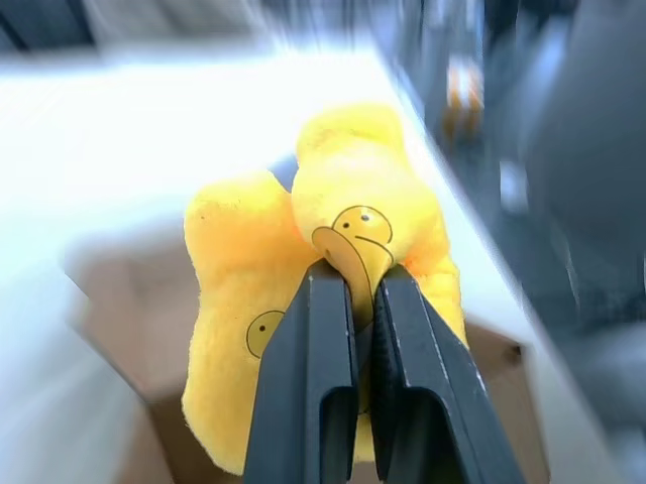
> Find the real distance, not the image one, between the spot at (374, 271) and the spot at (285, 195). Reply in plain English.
About 0.048 metres, straight-line.
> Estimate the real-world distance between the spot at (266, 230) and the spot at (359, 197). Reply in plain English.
Somewhere around 0.035 metres.
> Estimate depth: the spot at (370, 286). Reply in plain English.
It's about 0.079 metres away.
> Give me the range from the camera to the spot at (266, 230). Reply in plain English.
Somewhere near 0.112 metres.
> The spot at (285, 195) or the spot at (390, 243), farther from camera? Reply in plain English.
The farther one is the spot at (285, 195).
